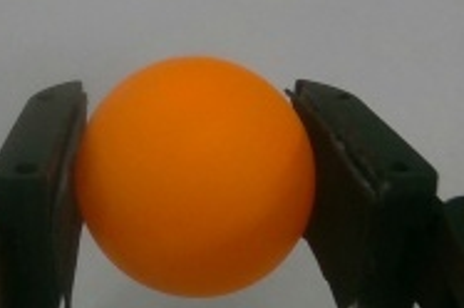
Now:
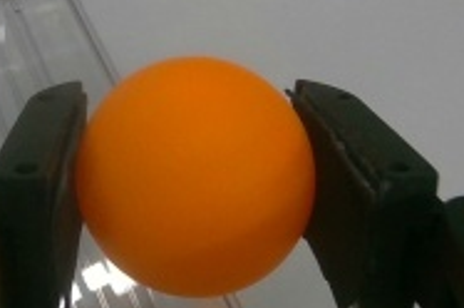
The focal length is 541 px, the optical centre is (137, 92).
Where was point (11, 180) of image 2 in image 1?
on the gripper
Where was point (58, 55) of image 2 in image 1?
out of view
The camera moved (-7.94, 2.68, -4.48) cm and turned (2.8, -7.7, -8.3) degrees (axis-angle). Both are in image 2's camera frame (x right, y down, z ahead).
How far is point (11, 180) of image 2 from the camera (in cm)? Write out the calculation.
Match in image 1: it moves with the camera, so can't triangulate
Estimated depth ≈ 7.3 cm
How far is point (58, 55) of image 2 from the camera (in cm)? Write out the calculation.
Match in image 1: out of view, so can't triangulate
Estimated depth ≈ 24.0 cm
